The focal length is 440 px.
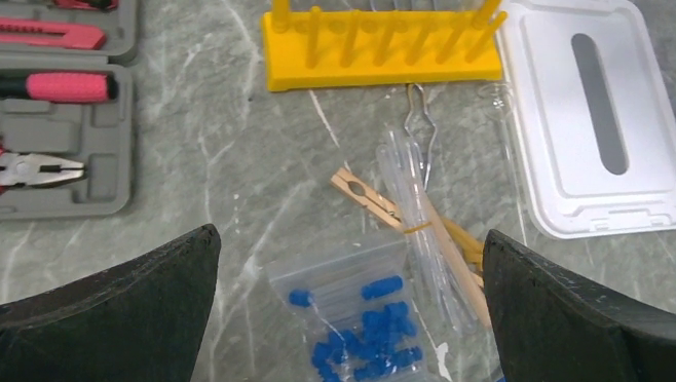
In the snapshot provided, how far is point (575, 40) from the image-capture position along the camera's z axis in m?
0.486

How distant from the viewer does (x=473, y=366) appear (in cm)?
38.0

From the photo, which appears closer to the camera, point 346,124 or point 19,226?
point 19,226

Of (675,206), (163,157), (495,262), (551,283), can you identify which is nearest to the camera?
(551,283)

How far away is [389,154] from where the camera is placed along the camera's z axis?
0.370m

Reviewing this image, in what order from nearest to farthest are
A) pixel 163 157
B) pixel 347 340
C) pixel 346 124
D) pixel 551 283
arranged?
pixel 551 283, pixel 347 340, pixel 163 157, pixel 346 124

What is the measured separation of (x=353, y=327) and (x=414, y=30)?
0.940 feet

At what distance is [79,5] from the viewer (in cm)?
37.9

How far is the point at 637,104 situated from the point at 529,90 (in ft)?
0.461

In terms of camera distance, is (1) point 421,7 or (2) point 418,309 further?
(1) point 421,7

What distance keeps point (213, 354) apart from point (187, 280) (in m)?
0.246

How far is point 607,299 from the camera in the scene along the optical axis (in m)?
0.084

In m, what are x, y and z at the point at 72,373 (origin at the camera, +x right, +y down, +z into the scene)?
(-0.045, 0.031, 0.079)

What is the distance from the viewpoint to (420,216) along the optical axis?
1.212 feet

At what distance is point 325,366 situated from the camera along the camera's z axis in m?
0.335

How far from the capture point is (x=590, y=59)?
0.482 m

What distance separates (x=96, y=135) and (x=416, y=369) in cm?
30.9

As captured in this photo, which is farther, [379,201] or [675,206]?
[675,206]

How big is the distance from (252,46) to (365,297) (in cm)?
25.0

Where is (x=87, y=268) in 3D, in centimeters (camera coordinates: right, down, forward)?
(-18.6, 5.8, 34.3)

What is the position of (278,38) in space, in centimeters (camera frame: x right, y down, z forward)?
(-5.3, -13.9, 40.6)

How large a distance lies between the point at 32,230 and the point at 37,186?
0.034 m

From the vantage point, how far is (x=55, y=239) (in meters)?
0.343
